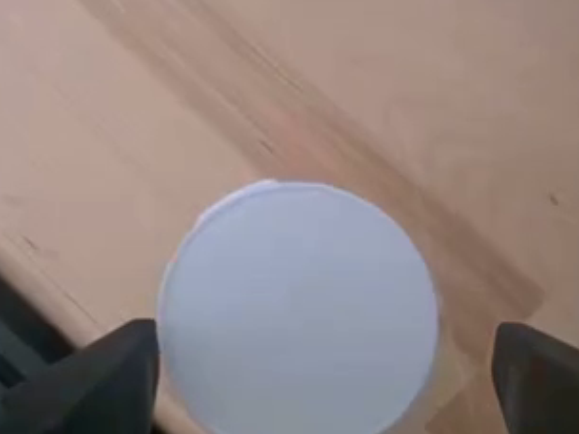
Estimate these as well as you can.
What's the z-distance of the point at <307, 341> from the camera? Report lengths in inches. 3.9 in
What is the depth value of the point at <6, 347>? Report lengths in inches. 6.4 in
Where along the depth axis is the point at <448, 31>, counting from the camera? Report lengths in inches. 6.1 in
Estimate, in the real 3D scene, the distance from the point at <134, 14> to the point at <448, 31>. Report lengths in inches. 3.3 in
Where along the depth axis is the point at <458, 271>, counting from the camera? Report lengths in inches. 6.1 in
